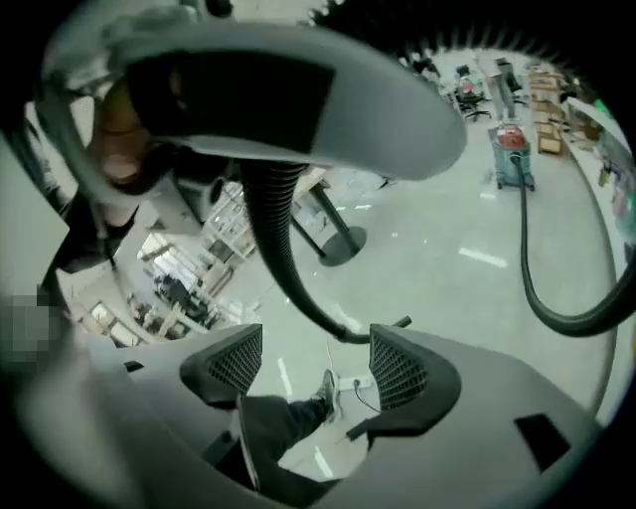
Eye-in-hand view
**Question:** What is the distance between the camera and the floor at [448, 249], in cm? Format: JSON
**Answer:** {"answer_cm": 78.2}

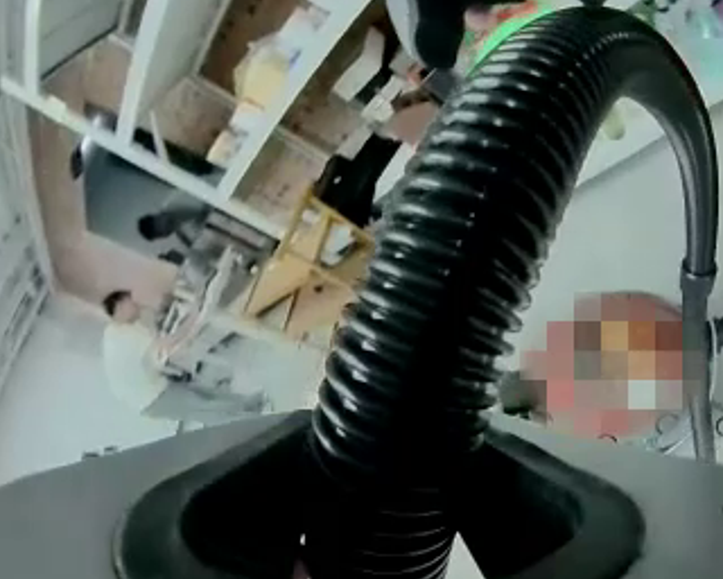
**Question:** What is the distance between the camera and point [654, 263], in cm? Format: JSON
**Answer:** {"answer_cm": 84.0}

